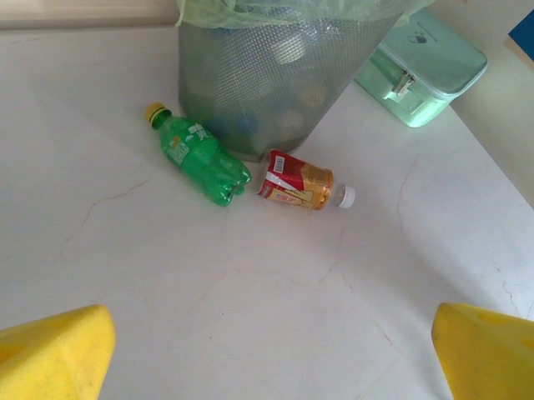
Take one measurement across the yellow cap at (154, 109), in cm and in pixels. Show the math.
Actual size ≈ 2.7 cm
Edges: (146, 118), (161, 104)
Size in pixels = √((161 − 146)² + (118 − 104)²) = 21 px
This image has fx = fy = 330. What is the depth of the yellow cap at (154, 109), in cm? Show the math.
Depth = focal length × actual size ÷ size in pixels = 330 × 2.7 ÷ 21 = 42.4 cm
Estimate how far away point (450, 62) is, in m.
0.594
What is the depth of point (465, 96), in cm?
73.2
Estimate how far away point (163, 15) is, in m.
0.565
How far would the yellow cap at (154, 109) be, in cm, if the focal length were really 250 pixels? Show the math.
Depth = focal length × actual size ÷ size in pixels = 250 × 2.7 ÷ 21 = 32.1 cm
